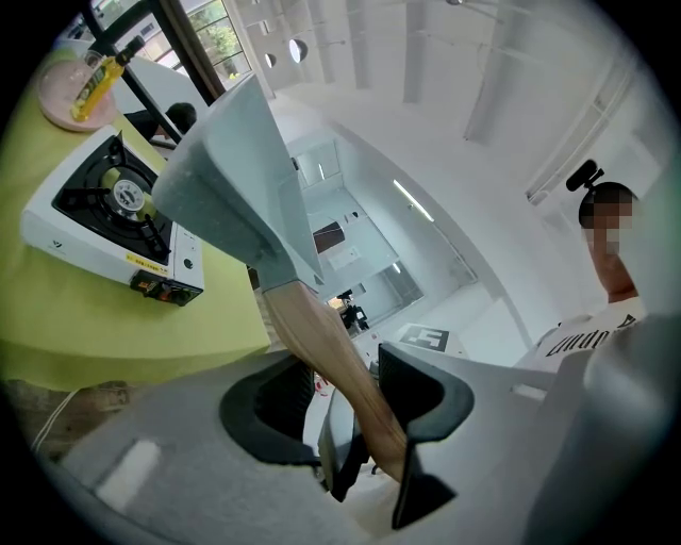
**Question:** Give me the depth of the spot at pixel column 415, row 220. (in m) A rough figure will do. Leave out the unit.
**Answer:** 3.40

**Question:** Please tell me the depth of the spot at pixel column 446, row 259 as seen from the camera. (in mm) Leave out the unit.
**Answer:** 3164

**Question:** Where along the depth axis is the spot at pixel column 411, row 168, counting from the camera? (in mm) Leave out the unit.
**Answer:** 1547

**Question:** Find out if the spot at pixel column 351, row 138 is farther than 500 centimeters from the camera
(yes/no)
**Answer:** no

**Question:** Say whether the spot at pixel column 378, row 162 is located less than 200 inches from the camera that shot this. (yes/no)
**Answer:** yes

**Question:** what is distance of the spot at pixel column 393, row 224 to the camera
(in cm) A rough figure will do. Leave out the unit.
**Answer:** 358

